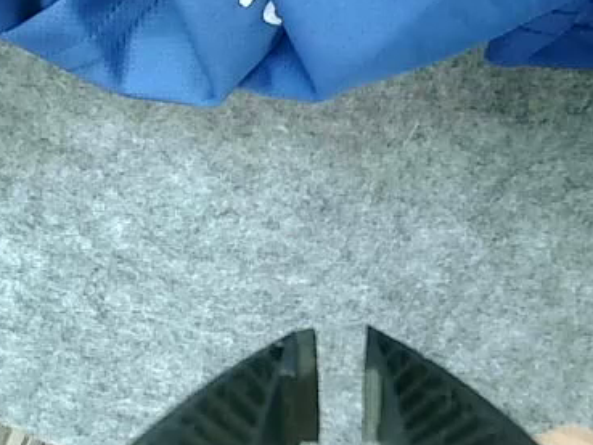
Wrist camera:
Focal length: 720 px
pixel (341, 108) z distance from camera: 20.4 cm
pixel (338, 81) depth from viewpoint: 17.2 cm
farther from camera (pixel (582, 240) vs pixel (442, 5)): pixel (582, 240)
